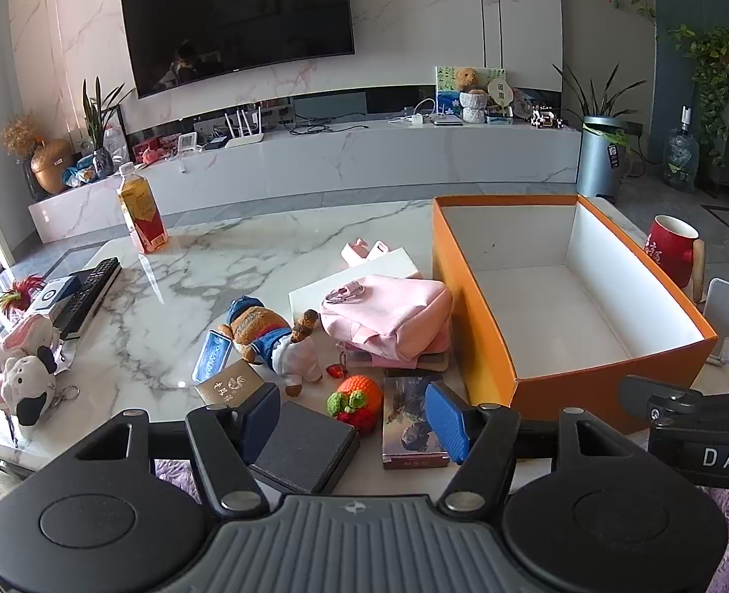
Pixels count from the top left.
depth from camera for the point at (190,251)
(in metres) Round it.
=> Around 0.66 m.
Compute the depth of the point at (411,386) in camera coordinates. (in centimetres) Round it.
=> Roughly 35 cm.
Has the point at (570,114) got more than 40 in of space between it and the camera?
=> yep
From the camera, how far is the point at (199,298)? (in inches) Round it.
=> 21 in or so.
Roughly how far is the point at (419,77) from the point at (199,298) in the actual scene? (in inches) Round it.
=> It comes to 71 in.
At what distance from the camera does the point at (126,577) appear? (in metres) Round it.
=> Looks like 0.03 m.
